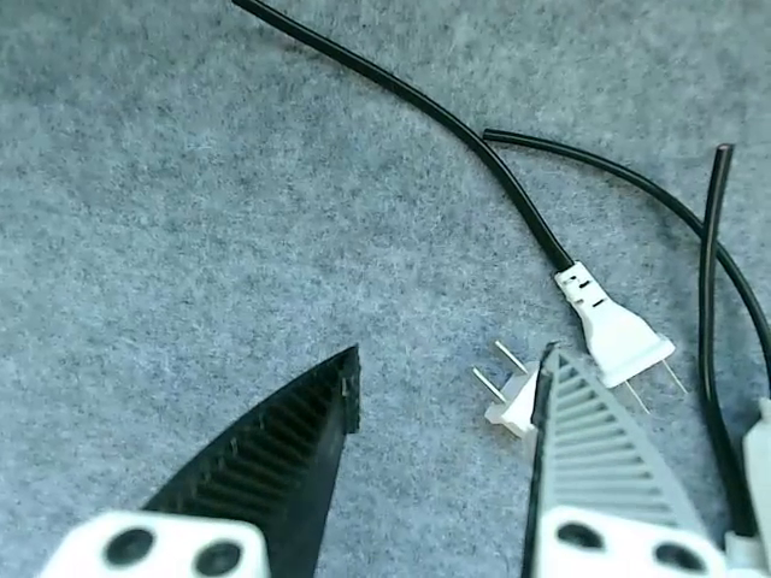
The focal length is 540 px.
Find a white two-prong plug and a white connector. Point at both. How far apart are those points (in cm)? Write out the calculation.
White two-prong plug: pixel (510, 410), depth ≈ 18.0 cm
White connector: pixel (622, 343), depth ≈ 17.2 cm
Difference in the image plane ≈ 4.0 cm
Depth difference = 18.0 - 17.2 = 0.8 cm
Straight-line distance = √(difference in the image plane² + depth difference²) = √(4.0² + 0.8²) = 4.1 cm
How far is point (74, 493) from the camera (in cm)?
21.3
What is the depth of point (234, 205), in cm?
18.4
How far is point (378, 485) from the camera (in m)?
0.201
